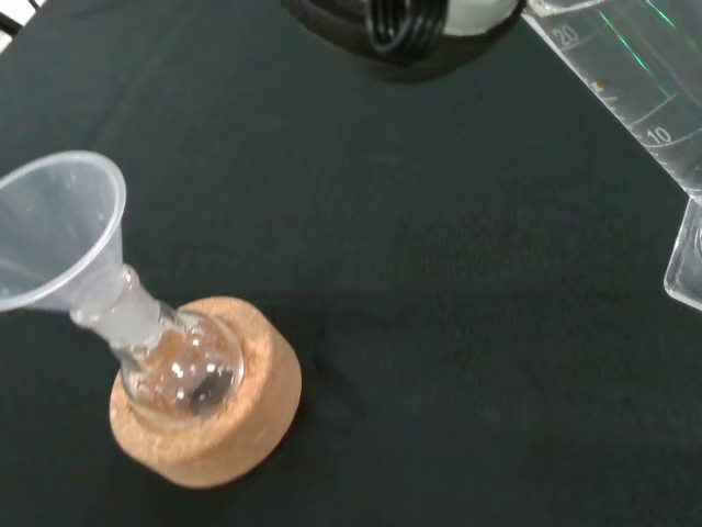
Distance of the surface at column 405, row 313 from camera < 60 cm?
Yes.
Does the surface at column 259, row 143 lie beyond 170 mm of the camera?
Yes.
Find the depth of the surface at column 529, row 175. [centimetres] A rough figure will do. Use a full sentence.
The surface at column 529, row 175 lies at roughly 33 cm from the camera.
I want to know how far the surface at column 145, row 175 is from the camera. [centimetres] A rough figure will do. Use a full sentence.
The depth of the surface at column 145, row 175 is 45 cm.
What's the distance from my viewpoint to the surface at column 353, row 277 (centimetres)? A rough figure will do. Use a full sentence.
The range from the camera to the surface at column 353, row 277 is 33 cm.
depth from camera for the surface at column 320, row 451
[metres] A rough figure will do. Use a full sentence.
In this image, the depth of the surface at column 320, row 451 is roughly 0.28 m.
